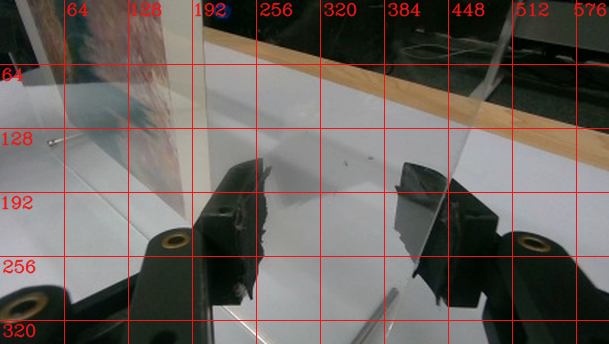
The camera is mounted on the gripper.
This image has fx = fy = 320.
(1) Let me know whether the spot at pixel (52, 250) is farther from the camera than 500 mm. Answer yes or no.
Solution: No.
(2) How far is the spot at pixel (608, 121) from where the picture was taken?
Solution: Around 1339 mm.
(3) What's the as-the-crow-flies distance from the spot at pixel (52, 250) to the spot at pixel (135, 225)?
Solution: Around 56 mm.
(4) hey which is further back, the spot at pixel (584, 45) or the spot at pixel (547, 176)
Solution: The spot at pixel (584, 45).
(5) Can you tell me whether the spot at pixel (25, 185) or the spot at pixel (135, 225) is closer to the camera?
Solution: The spot at pixel (135, 225).
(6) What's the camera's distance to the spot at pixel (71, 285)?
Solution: Around 200 mm.
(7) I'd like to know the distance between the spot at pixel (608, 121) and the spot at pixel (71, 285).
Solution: Around 1831 mm.
